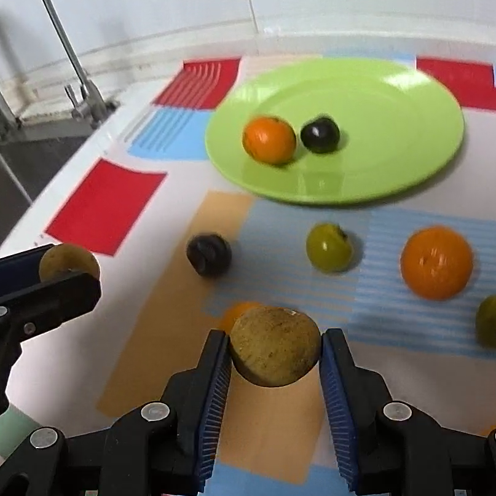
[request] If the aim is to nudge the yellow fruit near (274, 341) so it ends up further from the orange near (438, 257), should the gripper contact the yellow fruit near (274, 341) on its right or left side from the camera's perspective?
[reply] right
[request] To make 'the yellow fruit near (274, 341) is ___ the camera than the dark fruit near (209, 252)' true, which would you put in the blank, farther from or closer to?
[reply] closer to
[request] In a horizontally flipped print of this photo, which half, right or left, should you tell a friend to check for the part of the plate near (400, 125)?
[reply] left
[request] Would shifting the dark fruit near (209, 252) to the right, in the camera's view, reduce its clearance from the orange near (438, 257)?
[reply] yes
